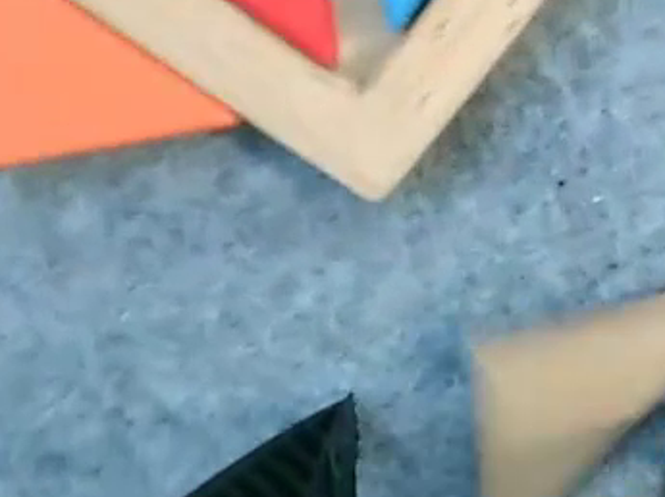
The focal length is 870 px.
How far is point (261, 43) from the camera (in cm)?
8.9
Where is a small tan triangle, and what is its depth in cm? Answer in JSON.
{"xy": [565, 388], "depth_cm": 11.1}
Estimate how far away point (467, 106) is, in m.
0.10
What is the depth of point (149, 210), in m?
0.11
